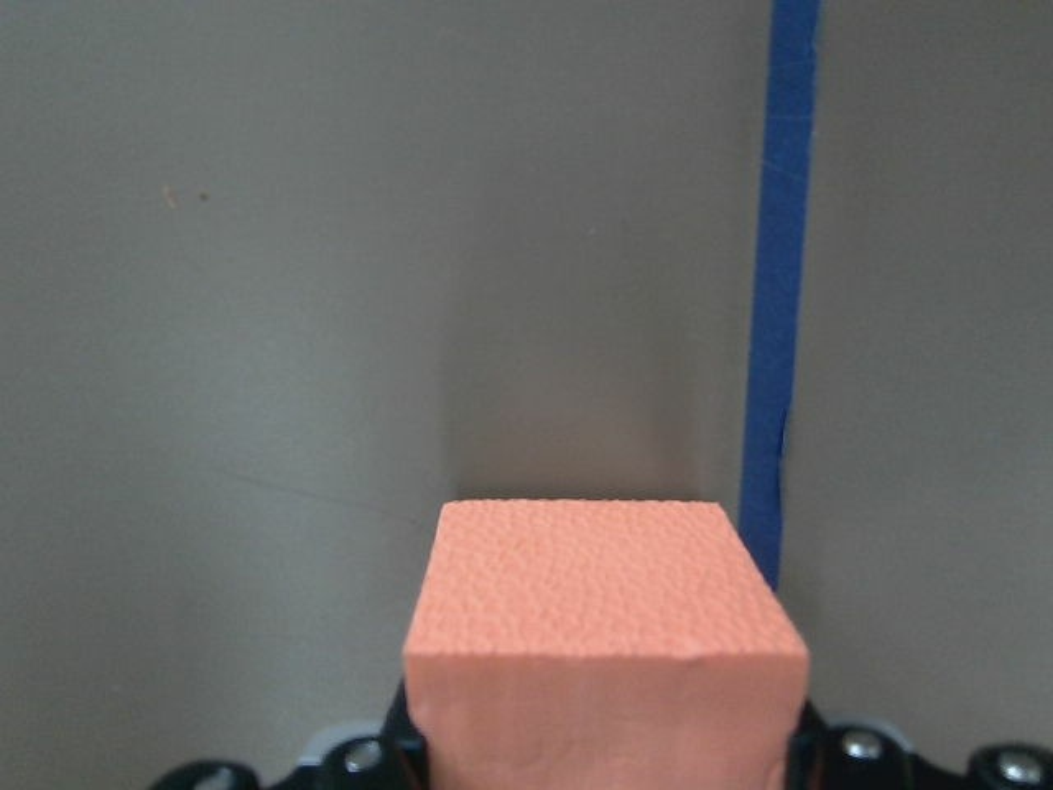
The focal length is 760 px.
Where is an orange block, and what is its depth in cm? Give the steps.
Pixel: (601, 645)
Edge pixels: (405, 645), (803, 645)
Size in pixels = 803 - 405 = 398 px
True size ≈ 6.0 cm
Distance = focal length * true size / size in pixels = 760 * 6.0 / 398 = 11.5 cm
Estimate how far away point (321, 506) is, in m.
0.17
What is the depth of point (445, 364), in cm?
16.3
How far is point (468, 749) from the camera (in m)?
0.11
